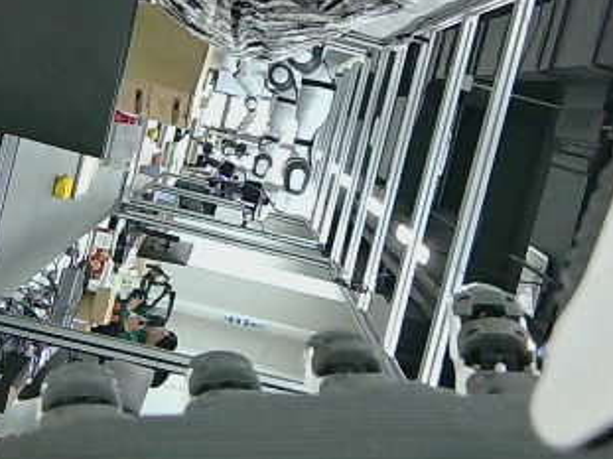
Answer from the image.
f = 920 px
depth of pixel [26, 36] 0.766m from the camera.
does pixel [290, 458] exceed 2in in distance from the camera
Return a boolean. true
